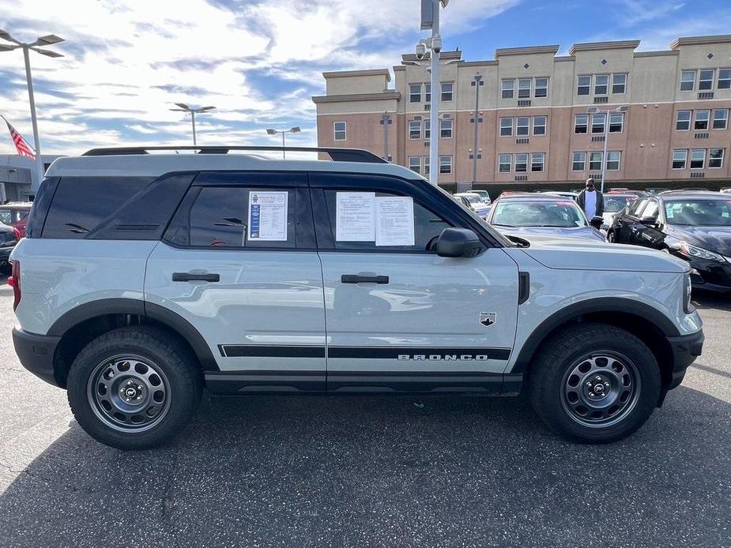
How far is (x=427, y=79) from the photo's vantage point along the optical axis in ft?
132

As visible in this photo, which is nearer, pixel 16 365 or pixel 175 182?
pixel 175 182

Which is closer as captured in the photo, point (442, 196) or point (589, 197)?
point (442, 196)

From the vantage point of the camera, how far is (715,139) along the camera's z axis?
125 ft

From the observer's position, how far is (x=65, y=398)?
4.07m

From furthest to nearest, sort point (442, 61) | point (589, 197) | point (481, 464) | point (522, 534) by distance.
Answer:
point (442, 61) → point (589, 197) → point (481, 464) → point (522, 534)

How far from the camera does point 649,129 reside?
38469 millimetres

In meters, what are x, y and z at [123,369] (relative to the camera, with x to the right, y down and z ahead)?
(-1.61, 0.63, 3.14)

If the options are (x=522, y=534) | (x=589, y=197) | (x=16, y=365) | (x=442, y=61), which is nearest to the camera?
(x=522, y=534)

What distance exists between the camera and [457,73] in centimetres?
3972

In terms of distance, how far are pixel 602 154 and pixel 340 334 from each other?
139 ft

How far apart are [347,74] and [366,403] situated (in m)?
42.2

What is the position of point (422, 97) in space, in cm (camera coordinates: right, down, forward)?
(493, -1529, 4078)

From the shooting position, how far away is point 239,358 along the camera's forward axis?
122 inches

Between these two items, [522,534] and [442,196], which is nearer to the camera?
[522,534]

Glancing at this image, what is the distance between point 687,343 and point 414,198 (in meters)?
2.05

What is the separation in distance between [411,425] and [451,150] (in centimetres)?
4009

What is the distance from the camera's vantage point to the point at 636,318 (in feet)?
10.5

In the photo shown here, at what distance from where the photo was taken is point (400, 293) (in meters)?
2.99

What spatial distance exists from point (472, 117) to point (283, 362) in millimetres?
40757

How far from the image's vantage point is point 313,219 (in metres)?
3.10

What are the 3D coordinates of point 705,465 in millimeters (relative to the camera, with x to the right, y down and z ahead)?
(2142, 1208, 2969)

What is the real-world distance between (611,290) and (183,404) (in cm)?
290
